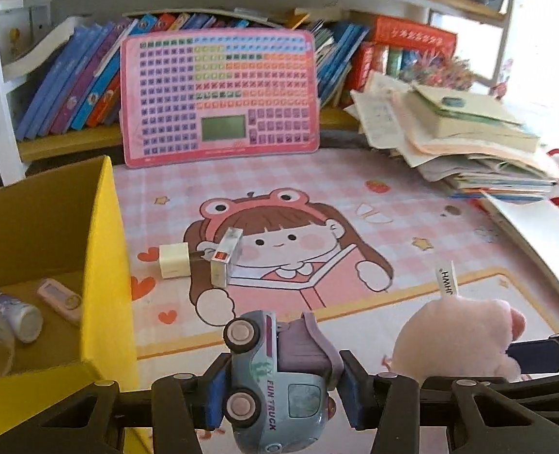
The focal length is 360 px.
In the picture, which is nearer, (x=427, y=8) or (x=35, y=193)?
(x=35, y=193)

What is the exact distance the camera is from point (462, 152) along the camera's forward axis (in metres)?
0.465

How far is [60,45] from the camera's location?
0.447 meters

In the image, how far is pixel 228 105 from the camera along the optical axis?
55.0cm

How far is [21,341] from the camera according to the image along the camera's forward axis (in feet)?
0.833

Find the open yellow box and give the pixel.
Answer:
(103, 248)

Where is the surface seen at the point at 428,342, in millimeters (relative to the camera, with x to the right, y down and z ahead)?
(79, 60, 173)

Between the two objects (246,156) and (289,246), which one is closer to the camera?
(289,246)

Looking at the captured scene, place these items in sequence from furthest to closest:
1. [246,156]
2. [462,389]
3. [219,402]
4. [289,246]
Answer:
[246,156]
[289,246]
[219,402]
[462,389]

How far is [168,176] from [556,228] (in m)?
0.610

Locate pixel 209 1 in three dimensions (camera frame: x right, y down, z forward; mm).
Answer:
(-144, -472, 639)

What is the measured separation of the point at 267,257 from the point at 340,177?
223 mm

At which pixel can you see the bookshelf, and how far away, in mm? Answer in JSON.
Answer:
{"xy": [60, 84], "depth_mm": 514}

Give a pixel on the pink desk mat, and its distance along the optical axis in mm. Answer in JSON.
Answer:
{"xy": [384, 239], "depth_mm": 414}

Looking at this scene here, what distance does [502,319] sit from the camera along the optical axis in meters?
0.163

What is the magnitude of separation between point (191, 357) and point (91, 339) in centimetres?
14.0

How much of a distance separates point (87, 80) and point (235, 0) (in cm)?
34.2

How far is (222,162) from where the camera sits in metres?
0.555

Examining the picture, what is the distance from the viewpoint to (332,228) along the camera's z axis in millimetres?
425

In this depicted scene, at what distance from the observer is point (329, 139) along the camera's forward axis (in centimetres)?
64.4

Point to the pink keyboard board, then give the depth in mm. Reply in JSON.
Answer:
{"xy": [217, 98], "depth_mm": 542}
